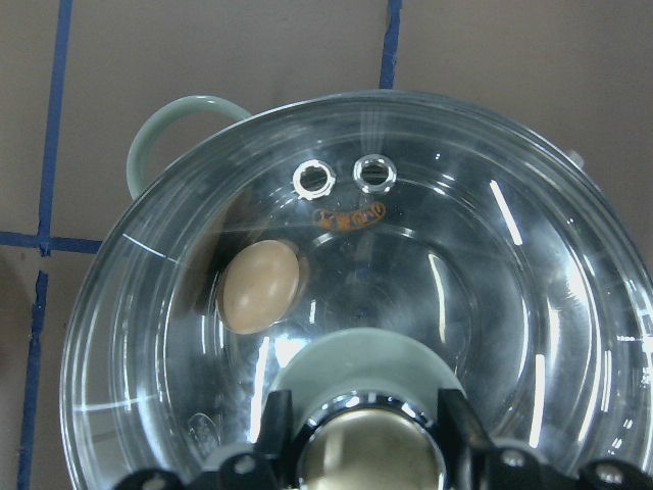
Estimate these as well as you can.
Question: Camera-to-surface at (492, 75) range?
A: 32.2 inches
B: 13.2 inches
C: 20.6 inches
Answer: B

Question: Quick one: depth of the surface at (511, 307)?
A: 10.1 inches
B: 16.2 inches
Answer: A

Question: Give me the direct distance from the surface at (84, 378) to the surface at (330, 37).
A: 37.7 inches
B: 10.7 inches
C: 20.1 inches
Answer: B

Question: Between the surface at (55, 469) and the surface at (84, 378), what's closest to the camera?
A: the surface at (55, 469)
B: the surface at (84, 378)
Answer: B

